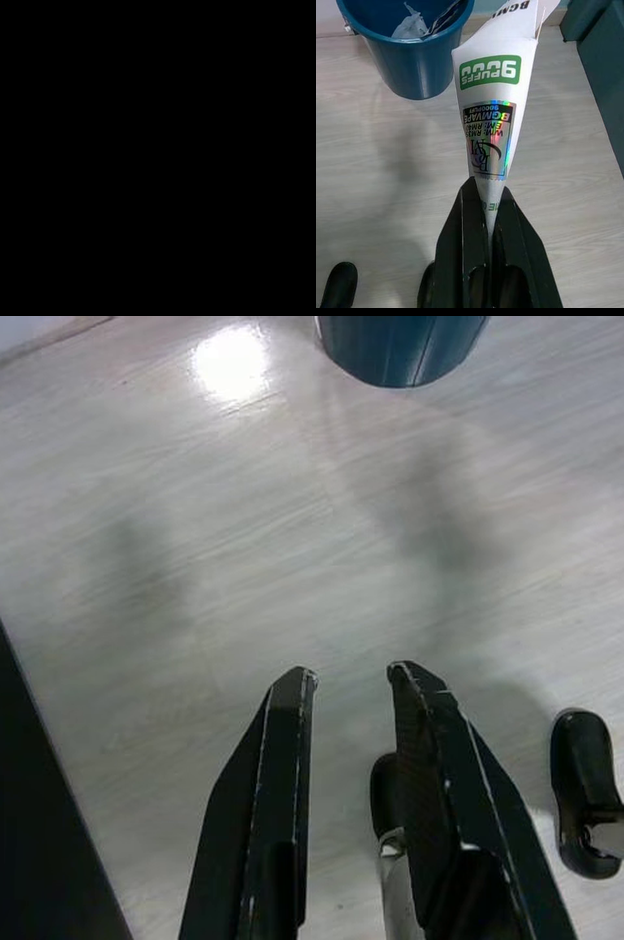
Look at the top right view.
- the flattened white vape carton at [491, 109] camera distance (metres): 0.071
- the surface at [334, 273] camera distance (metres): 0.626
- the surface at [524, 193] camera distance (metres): 0.740
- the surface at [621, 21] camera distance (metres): 0.706
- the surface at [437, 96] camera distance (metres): 0.805
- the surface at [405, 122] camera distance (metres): 0.770
